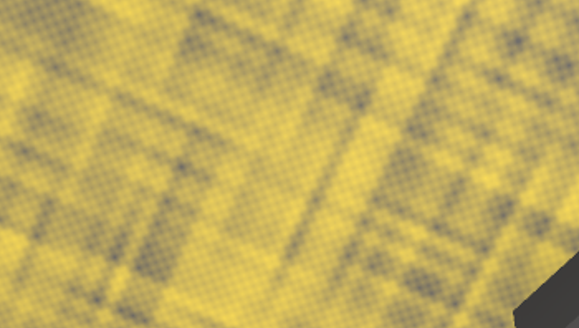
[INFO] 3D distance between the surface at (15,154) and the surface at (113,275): 0.03m
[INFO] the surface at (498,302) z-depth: 0.21m
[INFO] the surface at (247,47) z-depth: 0.20m
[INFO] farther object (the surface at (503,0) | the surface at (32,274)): the surface at (32,274)
